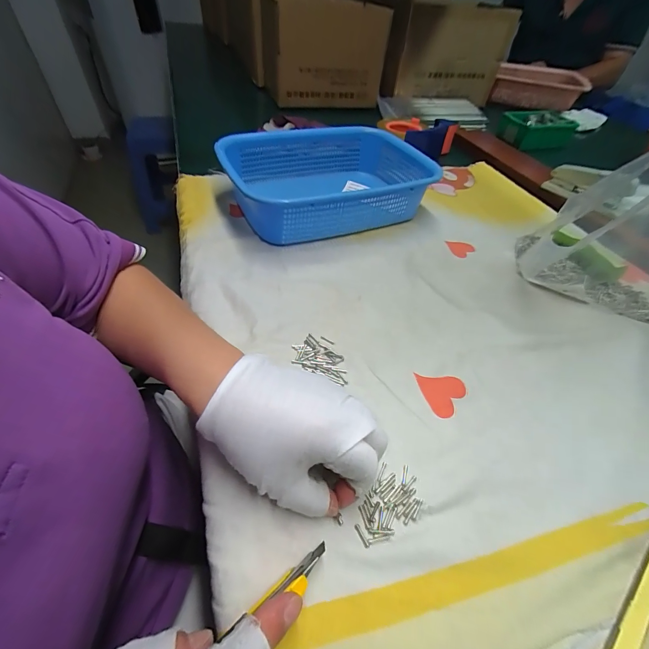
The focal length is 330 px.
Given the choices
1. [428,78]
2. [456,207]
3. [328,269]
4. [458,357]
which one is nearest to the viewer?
[458,357]

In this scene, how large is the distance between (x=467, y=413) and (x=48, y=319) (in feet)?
1.05

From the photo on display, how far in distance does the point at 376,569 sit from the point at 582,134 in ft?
3.89

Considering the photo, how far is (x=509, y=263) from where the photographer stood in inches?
17.73

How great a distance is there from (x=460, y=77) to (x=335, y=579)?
1135 millimetres

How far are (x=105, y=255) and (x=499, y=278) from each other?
0.43m

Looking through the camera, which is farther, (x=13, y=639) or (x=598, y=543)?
(x=598, y=543)

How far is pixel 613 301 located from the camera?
404mm

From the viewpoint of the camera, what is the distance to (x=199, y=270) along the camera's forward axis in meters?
0.38

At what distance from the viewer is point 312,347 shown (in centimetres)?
32.0

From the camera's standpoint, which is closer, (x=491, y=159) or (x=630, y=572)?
(x=630, y=572)

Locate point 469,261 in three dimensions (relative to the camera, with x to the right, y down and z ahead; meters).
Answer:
(0.200, -0.086, 0.451)

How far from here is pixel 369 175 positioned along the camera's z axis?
596 mm

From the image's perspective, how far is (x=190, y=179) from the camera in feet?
1.73

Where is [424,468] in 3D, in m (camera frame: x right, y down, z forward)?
(0.077, 0.110, 0.252)

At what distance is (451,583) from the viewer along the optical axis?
20.4 cm

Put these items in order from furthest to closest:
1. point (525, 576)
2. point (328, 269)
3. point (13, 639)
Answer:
point (328, 269), point (525, 576), point (13, 639)

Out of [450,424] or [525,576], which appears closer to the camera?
[525,576]

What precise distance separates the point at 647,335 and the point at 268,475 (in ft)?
1.46

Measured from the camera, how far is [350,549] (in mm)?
211

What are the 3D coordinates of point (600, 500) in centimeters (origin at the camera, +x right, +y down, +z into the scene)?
(20.7, 13.2, 24.6)

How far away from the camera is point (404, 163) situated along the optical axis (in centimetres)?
54.3

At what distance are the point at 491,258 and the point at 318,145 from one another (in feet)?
1.09
